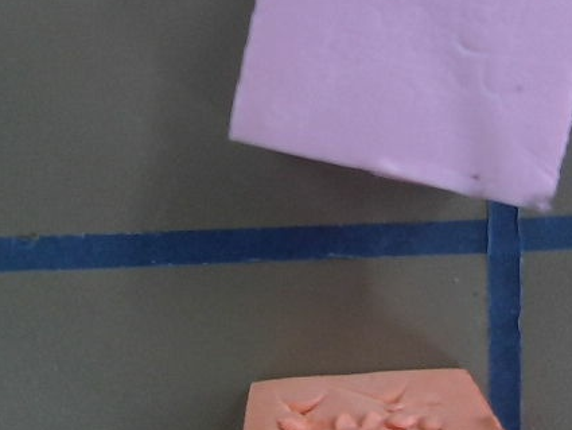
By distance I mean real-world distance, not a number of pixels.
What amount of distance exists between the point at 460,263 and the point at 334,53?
0.296ft

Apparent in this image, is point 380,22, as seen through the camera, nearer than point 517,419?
Yes

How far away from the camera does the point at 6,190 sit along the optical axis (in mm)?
177

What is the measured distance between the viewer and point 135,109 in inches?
6.82

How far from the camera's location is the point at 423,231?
0.178 metres

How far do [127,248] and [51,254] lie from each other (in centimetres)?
2.1

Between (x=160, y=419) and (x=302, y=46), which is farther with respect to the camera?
(x=160, y=419)

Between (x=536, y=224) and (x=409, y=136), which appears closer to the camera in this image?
(x=409, y=136)

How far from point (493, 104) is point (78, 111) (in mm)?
113

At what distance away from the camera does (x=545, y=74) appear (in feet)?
0.369

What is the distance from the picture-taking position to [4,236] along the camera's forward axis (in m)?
0.179

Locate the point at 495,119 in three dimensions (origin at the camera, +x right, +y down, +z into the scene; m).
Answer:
(0.039, -0.018, 0.114)

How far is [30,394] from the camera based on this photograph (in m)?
0.185

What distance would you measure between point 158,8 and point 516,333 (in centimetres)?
13.7

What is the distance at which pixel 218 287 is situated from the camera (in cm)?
18.1

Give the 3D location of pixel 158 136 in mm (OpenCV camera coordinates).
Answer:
(-35, -22, 174)

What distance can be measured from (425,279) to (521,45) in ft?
0.278

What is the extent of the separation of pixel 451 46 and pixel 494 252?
8.5 cm

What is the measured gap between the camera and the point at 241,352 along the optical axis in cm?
18.3

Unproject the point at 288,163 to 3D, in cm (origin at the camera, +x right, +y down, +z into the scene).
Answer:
(0.1, -1.4, 17.5)

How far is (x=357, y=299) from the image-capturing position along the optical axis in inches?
7.13
